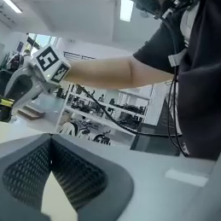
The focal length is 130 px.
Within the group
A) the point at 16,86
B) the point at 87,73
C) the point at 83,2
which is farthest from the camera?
the point at 83,2

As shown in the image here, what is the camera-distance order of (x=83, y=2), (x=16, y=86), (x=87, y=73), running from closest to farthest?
(x=16, y=86), (x=87, y=73), (x=83, y=2)

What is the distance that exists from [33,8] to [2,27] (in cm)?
215.8

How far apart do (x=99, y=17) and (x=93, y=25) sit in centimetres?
42.1

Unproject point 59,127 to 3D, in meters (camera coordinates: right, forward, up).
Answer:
(-1.143, 2.945, -0.443)

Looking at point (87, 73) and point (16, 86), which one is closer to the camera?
point (16, 86)

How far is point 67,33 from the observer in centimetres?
345.5

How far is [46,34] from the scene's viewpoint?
10.953 ft

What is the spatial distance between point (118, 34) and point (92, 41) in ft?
2.688

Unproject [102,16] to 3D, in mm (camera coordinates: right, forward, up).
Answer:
(-24, 2447, 2019)

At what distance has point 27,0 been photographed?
1.770 metres

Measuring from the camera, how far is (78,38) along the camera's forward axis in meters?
3.452

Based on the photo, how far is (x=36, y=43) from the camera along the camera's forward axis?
12.669 feet

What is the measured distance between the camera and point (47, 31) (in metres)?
3.297

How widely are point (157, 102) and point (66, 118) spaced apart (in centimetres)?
231.9

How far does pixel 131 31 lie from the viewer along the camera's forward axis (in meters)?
2.964

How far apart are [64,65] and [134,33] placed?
130.53 inches

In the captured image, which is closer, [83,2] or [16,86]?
[16,86]

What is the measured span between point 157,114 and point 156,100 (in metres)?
0.356

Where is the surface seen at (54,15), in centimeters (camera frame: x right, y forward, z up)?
(-131.5, 260.3, 251.6)

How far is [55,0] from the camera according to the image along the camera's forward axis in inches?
77.10

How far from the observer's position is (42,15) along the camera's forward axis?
2447 millimetres
